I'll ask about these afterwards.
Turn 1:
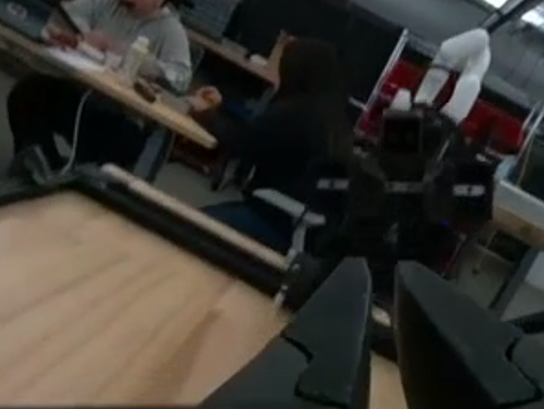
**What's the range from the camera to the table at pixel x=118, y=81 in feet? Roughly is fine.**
7

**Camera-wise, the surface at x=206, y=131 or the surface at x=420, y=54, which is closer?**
surface at x=206, y=131

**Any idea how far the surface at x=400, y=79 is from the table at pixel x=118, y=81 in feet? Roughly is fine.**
10

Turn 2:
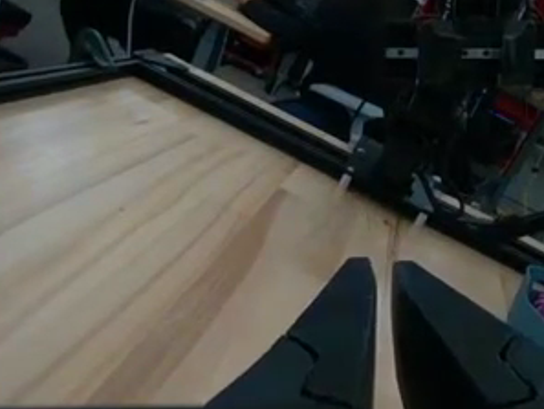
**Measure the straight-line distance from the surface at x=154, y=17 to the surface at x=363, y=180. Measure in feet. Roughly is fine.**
6

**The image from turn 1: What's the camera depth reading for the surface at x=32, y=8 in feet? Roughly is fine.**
7

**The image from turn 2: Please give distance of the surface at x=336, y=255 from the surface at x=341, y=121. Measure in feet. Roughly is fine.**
5

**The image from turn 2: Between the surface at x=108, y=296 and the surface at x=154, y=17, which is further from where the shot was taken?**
surface at x=154, y=17

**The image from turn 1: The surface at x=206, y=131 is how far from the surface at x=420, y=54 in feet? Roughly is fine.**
10

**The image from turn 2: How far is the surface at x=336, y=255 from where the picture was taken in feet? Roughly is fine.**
2

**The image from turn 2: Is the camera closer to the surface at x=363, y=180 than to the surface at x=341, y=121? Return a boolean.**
True

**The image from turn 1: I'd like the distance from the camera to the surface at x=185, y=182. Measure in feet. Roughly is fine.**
11

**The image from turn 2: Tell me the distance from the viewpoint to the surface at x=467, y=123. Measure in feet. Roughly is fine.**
2

